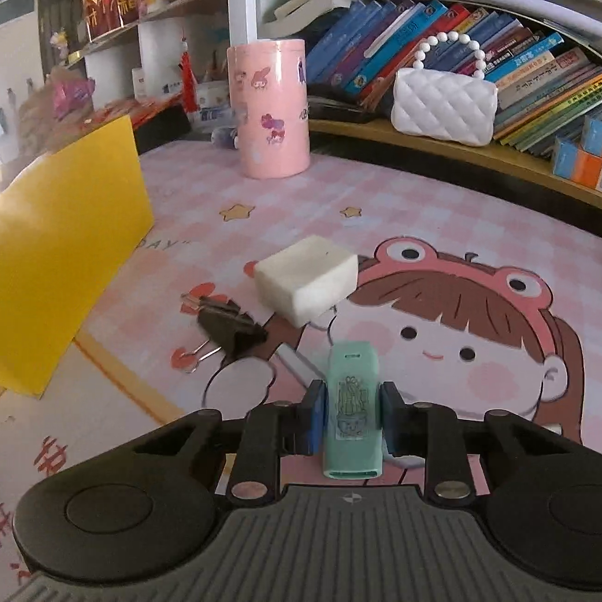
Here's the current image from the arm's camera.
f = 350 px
**Question:** Before I pick it up, is the white block at [312, 274] wider than 9 centimetres? Yes or no?
**Answer:** No

**Question:** Distance of the box at [574, 164] from the lens, in centimeters?
**Answer:** 30.6 centimetres

**Question:** Please estimate how far the box at [574, 164] lies from the white block at [312, 274]. (Unit: centimeters)
**Answer:** 32.9 centimetres

